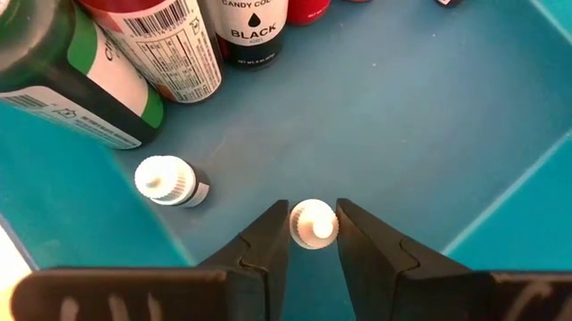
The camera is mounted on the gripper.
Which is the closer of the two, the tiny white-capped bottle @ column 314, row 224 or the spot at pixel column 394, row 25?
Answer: the tiny white-capped bottle @ column 314, row 224
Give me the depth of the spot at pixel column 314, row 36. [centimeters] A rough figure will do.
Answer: 15cm
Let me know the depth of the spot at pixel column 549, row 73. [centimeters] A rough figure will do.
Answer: 16cm
